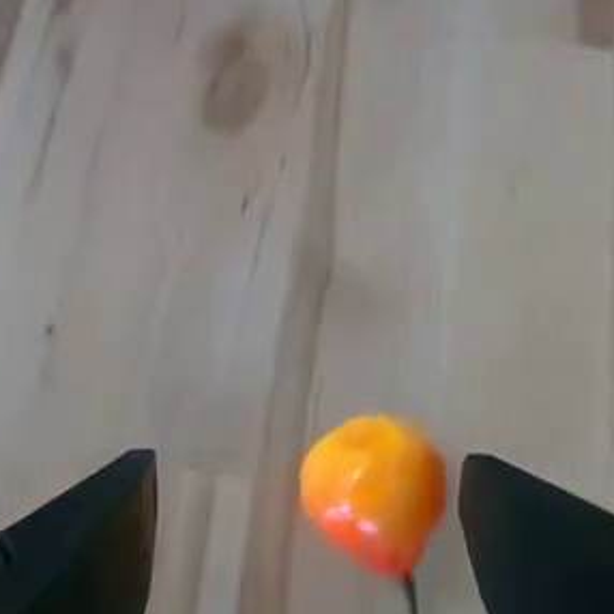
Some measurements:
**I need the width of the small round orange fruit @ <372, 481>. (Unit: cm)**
I'd put it at 3.1 cm.

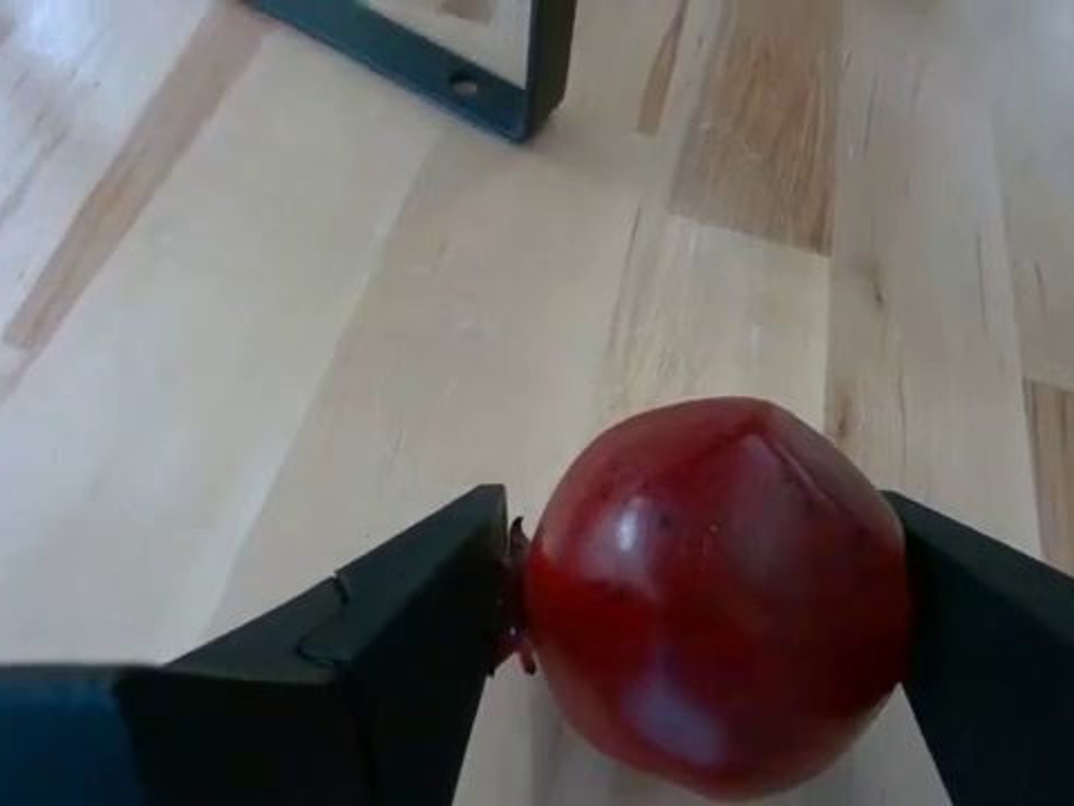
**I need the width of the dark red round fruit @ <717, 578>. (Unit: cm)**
I'd put it at 4.3 cm.

